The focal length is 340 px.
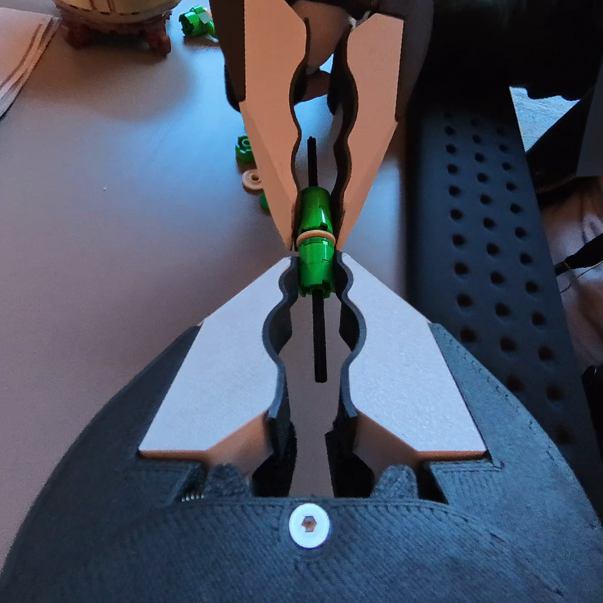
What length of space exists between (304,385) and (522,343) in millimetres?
122

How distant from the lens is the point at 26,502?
140 millimetres

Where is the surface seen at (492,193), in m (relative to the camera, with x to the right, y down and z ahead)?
(0.137, -0.078, 0.229)

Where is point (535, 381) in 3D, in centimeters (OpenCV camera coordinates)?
(12.3, 4.1, 17.2)

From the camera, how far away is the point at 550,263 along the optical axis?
0.209 metres

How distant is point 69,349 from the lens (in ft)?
0.544

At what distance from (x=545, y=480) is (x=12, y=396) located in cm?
19.2

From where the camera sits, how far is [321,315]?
0.444 ft

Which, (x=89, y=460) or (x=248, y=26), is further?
(x=248, y=26)

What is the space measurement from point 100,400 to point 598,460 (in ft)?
0.776

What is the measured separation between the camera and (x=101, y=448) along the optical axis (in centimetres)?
6.8

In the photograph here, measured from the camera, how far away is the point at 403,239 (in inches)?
8.90

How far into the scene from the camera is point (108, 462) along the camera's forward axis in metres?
0.066

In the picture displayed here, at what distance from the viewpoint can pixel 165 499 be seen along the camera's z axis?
0.196 feet

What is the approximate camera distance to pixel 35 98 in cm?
22.8

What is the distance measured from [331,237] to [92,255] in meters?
0.131

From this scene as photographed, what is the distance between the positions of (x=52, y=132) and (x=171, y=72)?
100 mm

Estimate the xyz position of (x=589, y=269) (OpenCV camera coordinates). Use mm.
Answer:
(227, -26, 252)

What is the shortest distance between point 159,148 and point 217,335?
0.188 metres

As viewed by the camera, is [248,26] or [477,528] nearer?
[477,528]
